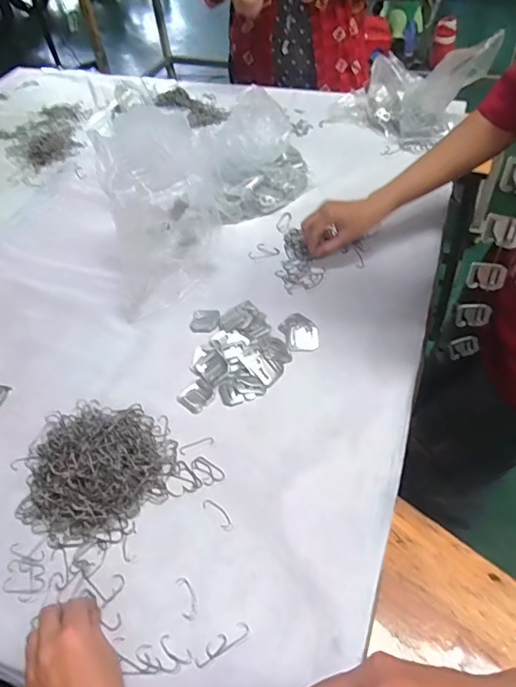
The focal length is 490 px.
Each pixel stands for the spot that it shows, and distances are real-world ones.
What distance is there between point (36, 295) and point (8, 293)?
0.055 metres

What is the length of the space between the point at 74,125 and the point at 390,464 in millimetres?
1122

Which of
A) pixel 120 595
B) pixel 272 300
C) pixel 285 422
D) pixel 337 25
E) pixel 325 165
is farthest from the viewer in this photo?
pixel 337 25

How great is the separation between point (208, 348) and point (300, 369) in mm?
131

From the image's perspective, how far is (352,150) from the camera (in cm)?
103.1

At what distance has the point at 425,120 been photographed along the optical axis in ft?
3.292

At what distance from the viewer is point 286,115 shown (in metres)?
1.135

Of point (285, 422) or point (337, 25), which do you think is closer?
point (285, 422)

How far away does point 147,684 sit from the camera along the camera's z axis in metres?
0.440

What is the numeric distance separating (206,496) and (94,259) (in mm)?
493

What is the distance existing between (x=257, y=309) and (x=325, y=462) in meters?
0.254

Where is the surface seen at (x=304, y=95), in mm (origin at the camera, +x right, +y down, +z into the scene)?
(111, -596, 1176)

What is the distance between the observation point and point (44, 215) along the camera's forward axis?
972 millimetres

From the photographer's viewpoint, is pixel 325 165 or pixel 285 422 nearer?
pixel 285 422

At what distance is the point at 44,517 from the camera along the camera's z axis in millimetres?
536

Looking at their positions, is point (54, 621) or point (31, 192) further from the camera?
point (31, 192)

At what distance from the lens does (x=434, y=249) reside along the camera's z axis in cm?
79.4

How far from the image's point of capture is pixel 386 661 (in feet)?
0.875

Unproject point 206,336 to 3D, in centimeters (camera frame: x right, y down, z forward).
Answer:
(-7.4, -1.0, 70.3)

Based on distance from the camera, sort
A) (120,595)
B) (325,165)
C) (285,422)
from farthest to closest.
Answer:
(325,165) > (285,422) > (120,595)

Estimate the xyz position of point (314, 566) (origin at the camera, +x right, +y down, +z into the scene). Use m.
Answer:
(0.057, 0.226, 0.496)

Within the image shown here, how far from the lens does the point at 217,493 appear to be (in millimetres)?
554

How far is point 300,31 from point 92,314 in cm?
93.7
